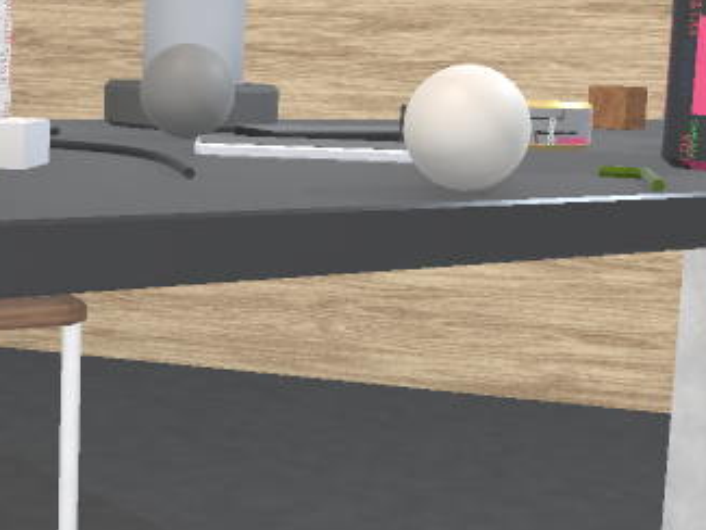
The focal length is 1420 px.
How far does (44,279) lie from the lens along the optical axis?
21.05 inches

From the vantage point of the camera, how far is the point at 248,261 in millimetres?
591

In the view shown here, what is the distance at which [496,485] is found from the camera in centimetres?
282.6

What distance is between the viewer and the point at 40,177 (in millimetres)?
685

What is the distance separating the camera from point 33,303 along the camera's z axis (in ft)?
6.62

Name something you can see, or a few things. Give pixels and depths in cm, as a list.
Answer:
- ball (187,90): 95.0 cm
